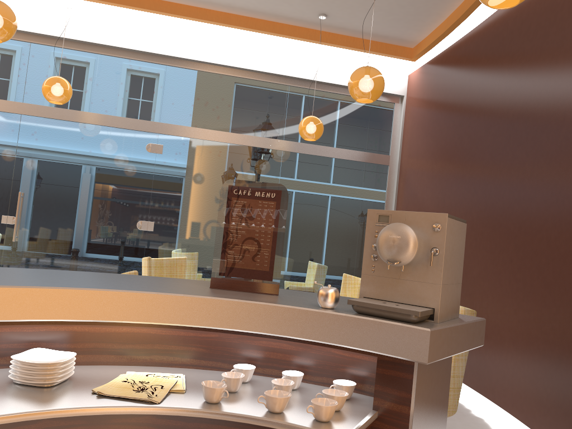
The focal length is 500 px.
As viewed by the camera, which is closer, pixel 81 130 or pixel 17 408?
pixel 17 408

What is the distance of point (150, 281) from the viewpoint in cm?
184

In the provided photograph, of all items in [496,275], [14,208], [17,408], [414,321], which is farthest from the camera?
[14,208]

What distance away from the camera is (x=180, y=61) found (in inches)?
254

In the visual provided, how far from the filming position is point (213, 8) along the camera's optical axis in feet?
19.7

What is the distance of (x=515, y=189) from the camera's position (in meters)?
4.26

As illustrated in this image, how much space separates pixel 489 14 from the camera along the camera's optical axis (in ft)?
17.0

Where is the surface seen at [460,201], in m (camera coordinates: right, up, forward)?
(1.85, 0.14, 5.27)

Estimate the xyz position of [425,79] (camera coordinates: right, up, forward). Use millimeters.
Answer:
(1819, 1768, 6465)

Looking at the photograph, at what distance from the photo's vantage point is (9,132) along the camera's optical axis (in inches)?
237

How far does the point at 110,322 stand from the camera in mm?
1522

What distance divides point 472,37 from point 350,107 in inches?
76.4

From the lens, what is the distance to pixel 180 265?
524 cm

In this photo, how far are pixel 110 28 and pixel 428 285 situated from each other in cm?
594

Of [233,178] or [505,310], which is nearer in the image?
[505,310]

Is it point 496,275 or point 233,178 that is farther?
point 233,178

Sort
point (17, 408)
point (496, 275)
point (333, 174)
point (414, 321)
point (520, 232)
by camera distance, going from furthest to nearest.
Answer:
point (333, 174)
point (496, 275)
point (520, 232)
point (414, 321)
point (17, 408)

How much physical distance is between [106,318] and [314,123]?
14.6 ft

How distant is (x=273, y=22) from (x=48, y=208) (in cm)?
361

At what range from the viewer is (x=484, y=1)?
7.62 feet

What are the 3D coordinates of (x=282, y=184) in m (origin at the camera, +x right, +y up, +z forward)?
(-0.04, 0.41, 6.69)

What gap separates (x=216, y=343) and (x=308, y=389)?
0.36 meters

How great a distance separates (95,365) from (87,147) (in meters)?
5.07
